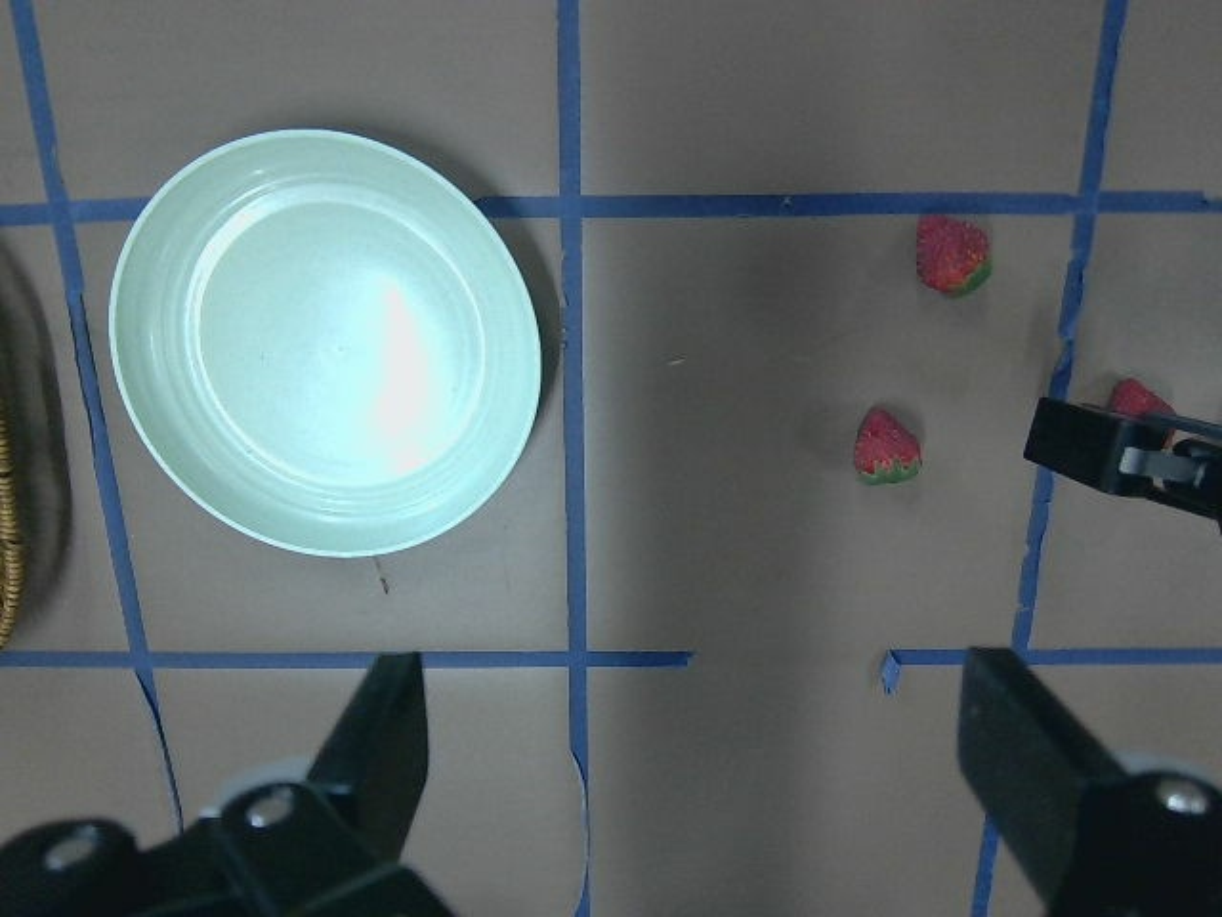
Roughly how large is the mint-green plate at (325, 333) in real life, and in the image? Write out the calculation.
True size ≈ 19.6 cm
Edge pixels: (166, 185), (482, 501)
Apparent size = √((482 − 166)² + (501 − 185)²) = 447 px
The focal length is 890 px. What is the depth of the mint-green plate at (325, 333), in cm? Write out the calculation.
Distance from the camera = focal length × true size / apparent size = 890 × 19.6 / 447 = 39.0 cm
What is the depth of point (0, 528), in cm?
42.0
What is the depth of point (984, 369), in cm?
43.3
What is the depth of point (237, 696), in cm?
49.0
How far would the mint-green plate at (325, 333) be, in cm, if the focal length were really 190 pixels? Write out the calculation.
Distance from the camera = focal length × true size / apparent size = 190 × 19.6 / 447 = 8.3 cm
